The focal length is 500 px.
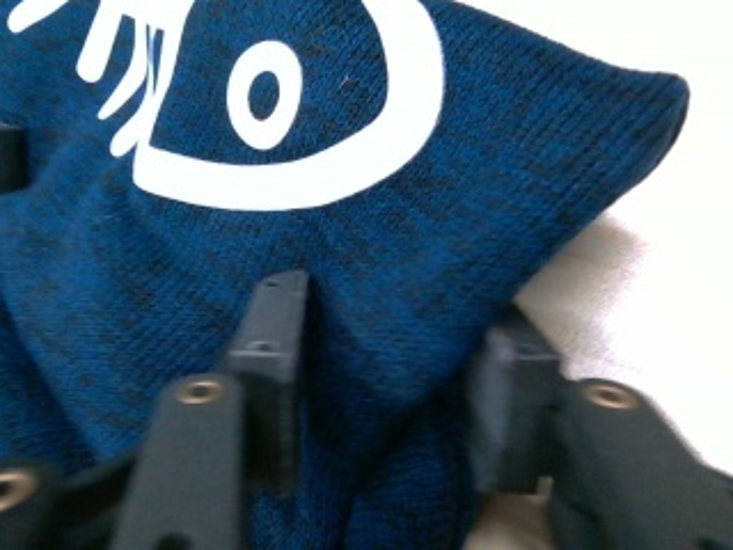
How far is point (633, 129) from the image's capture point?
81 millimetres

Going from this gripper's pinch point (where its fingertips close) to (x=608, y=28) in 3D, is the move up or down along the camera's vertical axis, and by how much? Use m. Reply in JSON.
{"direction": "up", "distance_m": 0.070}

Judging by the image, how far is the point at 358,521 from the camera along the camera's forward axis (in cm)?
8.5

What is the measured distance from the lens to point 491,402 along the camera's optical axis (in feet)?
0.241

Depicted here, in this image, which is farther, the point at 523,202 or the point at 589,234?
the point at 589,234

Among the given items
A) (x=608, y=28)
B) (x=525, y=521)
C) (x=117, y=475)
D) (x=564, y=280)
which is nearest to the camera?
(x=117, y=475)

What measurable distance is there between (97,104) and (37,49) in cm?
3.4

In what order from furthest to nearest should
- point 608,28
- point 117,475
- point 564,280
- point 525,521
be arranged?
point 608,28 > point 564,280 > point 525,521 > point 117,475

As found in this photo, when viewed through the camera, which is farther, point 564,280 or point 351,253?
point 564,280

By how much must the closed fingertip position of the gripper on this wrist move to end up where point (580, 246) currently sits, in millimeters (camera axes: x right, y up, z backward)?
(48, 13, -2)

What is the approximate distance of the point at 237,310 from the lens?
94 millimetres

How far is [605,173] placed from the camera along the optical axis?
0.266 ft

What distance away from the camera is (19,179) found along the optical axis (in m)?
0.147

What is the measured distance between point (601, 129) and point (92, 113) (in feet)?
0.458

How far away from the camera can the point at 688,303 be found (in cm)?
10.4

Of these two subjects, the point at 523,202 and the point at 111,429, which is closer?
the point at 523,202

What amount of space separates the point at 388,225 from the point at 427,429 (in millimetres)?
34

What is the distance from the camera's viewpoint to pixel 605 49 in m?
0.132

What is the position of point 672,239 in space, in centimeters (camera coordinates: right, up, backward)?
(6.4, 0.7, -10.9)

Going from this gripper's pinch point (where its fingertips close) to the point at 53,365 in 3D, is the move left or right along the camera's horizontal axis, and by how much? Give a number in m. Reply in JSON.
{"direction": "left", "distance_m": 0.069}

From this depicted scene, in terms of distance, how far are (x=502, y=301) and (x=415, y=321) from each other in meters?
0.013

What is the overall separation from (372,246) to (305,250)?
13mm

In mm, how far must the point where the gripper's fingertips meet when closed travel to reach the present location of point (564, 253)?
47

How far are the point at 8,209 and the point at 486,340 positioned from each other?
0.472 ft

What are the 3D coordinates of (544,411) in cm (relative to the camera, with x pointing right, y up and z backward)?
(2.3, -1.8, -6.8)

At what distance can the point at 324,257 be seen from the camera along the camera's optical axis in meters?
0.087

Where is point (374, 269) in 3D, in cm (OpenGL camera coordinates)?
(0.1, 0.1, -8.2)
